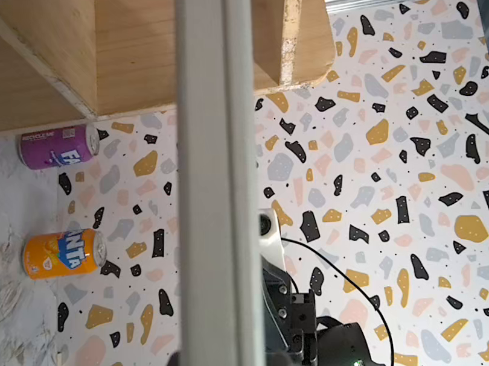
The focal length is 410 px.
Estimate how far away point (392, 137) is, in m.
0.852
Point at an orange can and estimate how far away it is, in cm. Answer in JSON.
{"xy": [72, 252], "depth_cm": 61.1}
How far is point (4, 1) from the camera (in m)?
0.282
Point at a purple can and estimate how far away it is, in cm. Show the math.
Pixel: (60, 146)
Edges: (19, 153), (98, 141)
Size in pixels = sqrt((98 - 19)^2 + (153 - 141)^2) = 80 px
Physical size ≈ 12.2 cm
Distance = focal length * physical size / size in pixels = 410 * 12.2 / 80 = 62.5 cm
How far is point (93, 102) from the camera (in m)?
0.423
